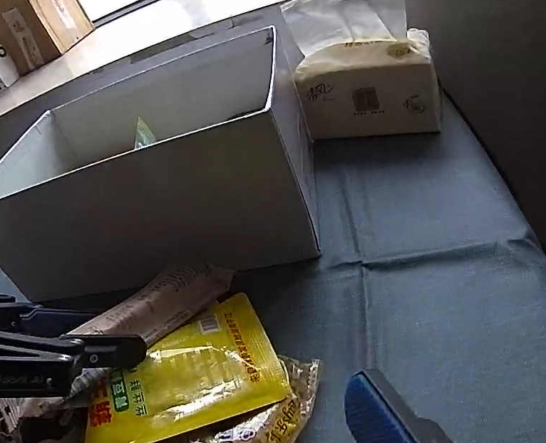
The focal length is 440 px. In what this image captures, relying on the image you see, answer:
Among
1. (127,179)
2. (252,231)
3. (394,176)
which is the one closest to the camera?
(127,179)

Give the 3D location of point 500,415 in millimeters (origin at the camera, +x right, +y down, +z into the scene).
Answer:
(127, 96, 193)

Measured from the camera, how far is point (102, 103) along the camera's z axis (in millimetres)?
462

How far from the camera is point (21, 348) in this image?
0.567ft

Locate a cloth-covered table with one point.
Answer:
(416, 398)

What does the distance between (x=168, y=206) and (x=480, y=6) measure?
1.435ft

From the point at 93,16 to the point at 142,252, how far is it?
3.148 feet

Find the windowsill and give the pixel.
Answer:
[140, 35]

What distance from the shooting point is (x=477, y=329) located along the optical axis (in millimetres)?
237

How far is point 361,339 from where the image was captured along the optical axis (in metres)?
0.258

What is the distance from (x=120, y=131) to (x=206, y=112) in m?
0.107

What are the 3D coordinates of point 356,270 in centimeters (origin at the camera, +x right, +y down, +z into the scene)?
(5.9, 3.3, 30.2)

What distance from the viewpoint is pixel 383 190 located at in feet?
1.179

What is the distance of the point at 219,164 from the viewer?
0.903ft

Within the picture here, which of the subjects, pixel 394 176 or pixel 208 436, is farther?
pixel 394 176

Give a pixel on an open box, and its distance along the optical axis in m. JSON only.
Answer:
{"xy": [168, 184], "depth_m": 0.286}

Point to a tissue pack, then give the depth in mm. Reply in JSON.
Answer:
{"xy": [366, 92], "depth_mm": 394}

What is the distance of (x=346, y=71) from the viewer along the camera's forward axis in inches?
15.24

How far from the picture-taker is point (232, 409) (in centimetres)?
21.5

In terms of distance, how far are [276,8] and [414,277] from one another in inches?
13.65

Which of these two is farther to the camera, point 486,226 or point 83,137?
point 83,137
